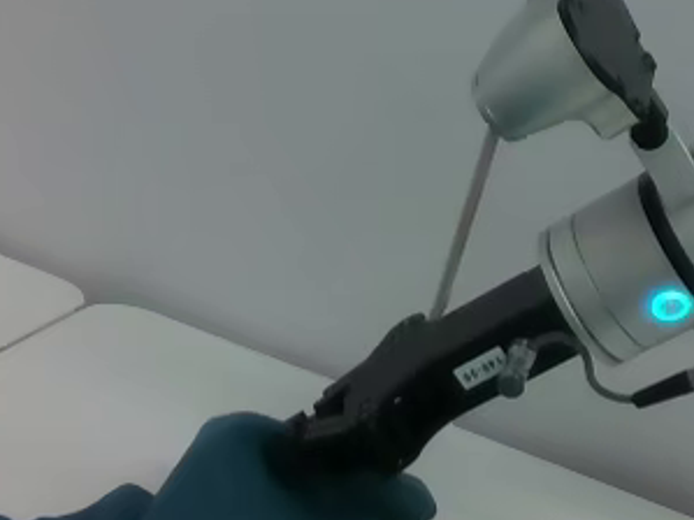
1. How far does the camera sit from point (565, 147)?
That's 73.2 cm.
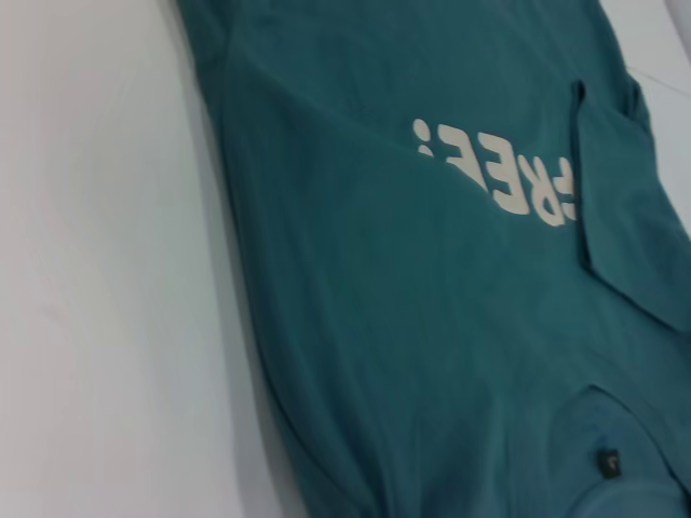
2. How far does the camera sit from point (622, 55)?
That's 60.4 cm.
